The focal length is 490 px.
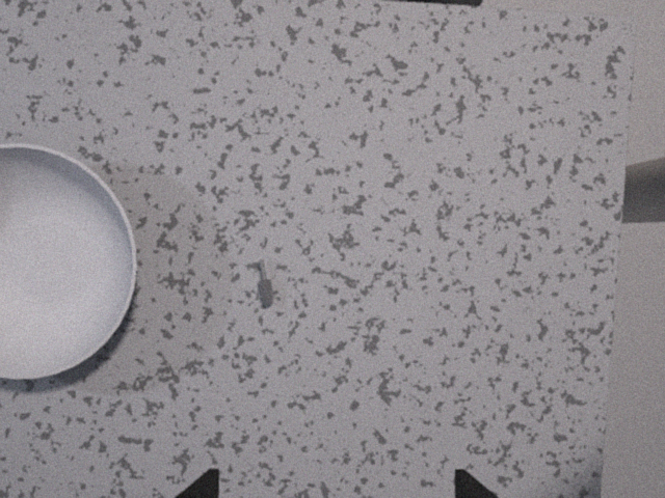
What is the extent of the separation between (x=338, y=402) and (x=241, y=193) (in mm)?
204

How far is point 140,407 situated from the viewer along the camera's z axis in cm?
44.0

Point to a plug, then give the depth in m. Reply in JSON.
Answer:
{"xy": [265, 285], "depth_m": 0.426}

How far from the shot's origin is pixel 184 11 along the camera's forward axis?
0.43 m

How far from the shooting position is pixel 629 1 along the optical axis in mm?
1118

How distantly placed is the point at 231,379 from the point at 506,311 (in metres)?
0.25

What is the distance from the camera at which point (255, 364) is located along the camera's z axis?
1.442ft

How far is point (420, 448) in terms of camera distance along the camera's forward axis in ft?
1.45

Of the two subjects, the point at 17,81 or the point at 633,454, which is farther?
the point at 633,454

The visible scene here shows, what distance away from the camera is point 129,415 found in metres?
0.44

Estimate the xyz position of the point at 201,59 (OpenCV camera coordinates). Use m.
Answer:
(-0.114, -0.165, 0.431)

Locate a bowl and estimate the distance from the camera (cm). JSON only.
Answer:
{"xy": [58, 261], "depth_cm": 43.2}

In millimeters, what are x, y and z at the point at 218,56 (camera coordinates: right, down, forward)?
(-99, -168, 431)

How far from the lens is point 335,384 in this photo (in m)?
0.44

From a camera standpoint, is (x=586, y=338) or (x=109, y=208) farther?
(x=586, y=338)

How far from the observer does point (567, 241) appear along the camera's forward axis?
17.20 inches

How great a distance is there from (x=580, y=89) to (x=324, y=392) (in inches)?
13.73

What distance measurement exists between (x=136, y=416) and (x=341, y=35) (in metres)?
0.38
